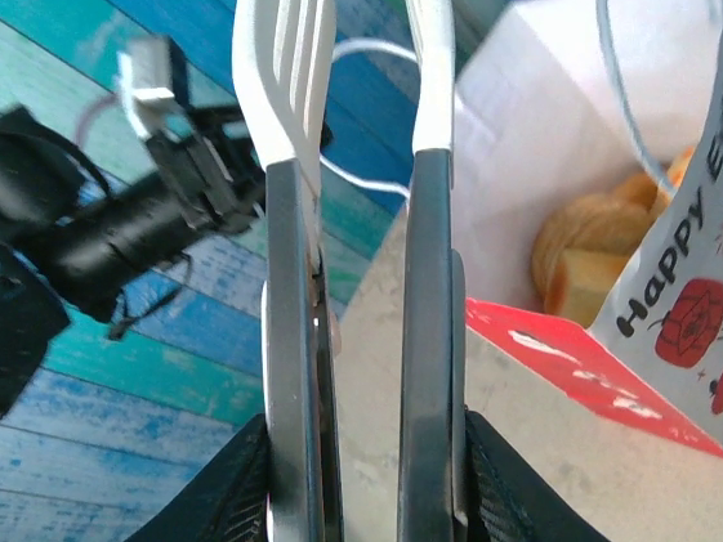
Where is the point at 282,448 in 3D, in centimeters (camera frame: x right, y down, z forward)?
(-1.3, 2.9, 8.4)

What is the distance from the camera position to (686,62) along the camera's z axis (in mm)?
299

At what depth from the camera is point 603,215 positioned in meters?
0.338

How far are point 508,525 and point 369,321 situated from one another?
24.98 inches

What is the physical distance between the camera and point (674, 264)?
20.7 cm

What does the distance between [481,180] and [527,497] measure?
0.948ft

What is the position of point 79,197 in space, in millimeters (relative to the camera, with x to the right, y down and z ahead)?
(-179, -47, 317)

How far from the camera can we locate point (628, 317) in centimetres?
20.3

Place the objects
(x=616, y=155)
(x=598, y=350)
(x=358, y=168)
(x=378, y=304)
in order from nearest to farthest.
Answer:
(x=598, y=350) < (x=616, y=155) < (x=378, y=304) < (x=358, y=168)

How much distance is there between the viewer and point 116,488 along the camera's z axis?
69.5 centimetres

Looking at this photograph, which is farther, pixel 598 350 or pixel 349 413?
pixel 349 413

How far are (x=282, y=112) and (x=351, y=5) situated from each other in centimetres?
67.8

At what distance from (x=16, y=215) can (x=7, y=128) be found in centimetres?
5.1

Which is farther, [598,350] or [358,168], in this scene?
[358,168]

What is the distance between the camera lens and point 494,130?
0.338 metres

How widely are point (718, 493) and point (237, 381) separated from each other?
0.589 metres

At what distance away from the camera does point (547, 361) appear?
319mm

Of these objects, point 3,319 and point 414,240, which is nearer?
point 414,240

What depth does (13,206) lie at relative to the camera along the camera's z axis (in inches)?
11.53

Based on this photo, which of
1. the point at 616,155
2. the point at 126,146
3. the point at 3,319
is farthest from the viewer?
the point at 126,146

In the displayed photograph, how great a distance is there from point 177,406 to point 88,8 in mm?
505

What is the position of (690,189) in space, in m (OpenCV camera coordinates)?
(0.128, -0.032, 0.195)

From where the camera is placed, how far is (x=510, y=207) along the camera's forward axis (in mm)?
349
